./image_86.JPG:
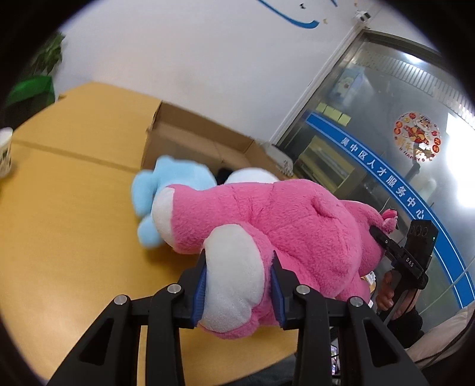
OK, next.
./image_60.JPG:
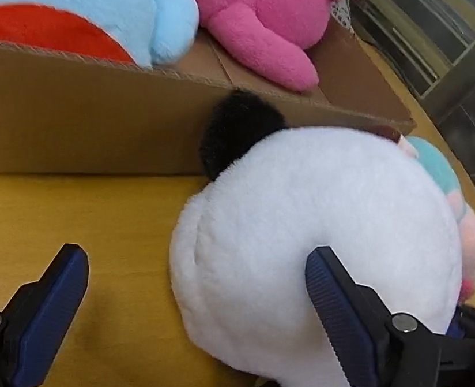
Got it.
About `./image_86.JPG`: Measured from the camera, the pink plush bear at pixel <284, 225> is 15.2 centimeters away.
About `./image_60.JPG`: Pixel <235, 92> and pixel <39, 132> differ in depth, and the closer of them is pixel <39, 132>.
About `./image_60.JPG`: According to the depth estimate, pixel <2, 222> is 14.8 centimeters from the camera.
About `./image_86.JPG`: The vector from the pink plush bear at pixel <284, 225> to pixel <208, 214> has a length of 6.6 centimeters.
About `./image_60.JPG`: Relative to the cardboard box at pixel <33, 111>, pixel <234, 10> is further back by 18.4 centimeters.
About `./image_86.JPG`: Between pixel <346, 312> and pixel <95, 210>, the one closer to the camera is pixel <346, 312>.
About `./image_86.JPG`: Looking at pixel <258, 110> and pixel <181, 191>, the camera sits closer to pixel <181, 191>.
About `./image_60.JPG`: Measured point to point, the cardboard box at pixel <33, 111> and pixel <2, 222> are 6.2 centimeters apart.
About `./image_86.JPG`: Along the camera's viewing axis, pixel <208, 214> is 15.8 centimeters out.
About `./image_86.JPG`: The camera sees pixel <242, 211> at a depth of 16.9 centimeters.
